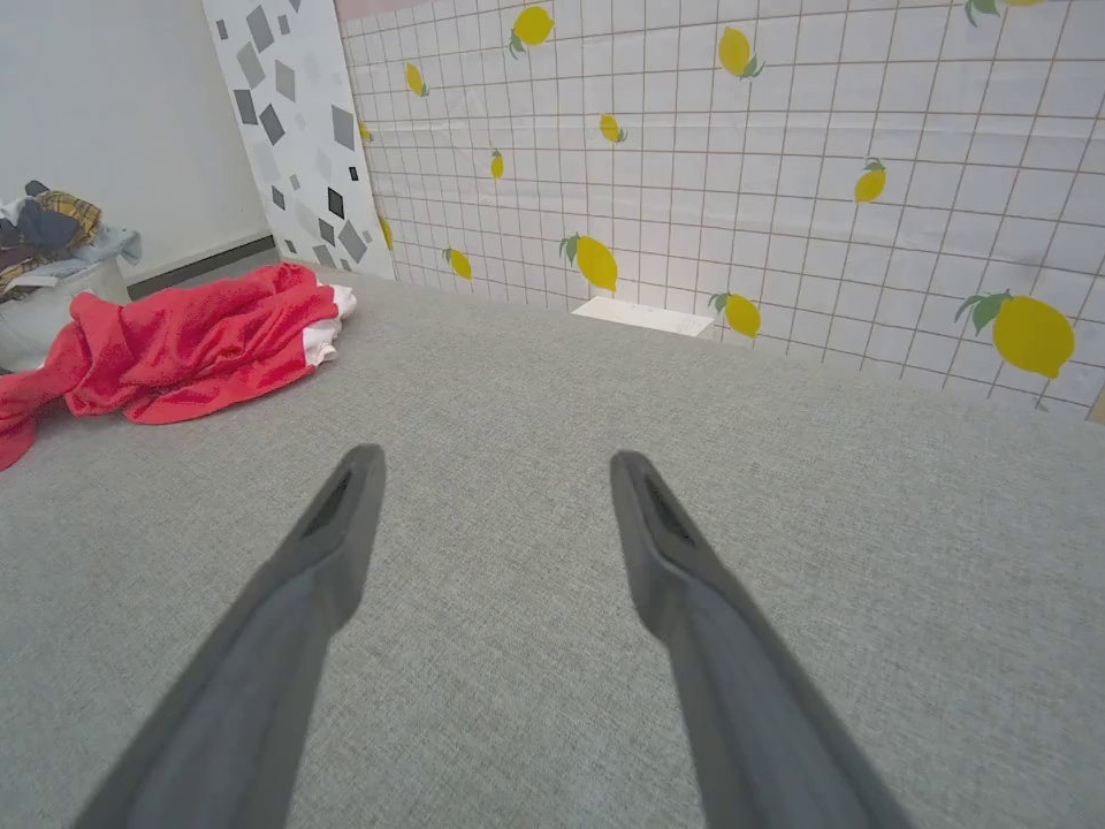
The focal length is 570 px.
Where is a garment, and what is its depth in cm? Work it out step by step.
Location: (166, 347)
Edges: (132, 303), (165, 422)
Size in pixels = sqrt((165 - 132)^2 + (422 - 303)^2) = 123 px
Actual size ≈ 8.2 cm
Depth = focal length * actual size / size in pixels = 570 * 8.2 / 123 = 38.0 cm
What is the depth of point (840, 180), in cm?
63.8
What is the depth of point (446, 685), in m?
0.197
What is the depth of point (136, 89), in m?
1.527
